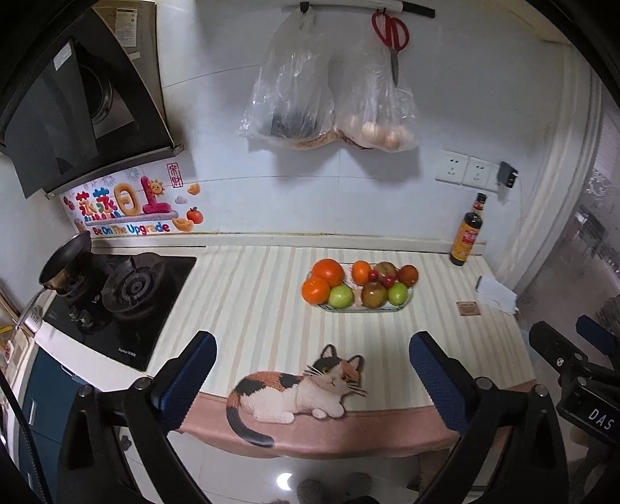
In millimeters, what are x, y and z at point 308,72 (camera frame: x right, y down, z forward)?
(-5, -339, 320)

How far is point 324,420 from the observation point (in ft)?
1.229

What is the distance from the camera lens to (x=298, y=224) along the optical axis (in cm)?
69.0

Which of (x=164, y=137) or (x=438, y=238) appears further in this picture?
(x=438, y=238)

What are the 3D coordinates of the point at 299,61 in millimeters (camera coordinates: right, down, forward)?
(-22, -356, 305)

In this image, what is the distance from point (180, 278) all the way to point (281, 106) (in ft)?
1.784

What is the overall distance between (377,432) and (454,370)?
15.42 inches

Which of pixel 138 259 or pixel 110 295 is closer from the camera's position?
pixel 110 295

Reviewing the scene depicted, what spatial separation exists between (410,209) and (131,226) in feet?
3.197

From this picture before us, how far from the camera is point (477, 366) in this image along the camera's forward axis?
0.421 m

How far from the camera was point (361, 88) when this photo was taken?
348 millimetres

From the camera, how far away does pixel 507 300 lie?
1.743 ft

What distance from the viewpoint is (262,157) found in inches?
21.57

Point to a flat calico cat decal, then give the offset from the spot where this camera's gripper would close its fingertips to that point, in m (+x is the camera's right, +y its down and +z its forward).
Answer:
(298, 388), offset (-0.026, 0.210, 0.292)

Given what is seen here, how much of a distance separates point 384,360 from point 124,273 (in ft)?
2.617

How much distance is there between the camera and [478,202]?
1.736 feet

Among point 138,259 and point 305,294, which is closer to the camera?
point 305,294

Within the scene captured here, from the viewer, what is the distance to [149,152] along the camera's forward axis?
42.7 cm
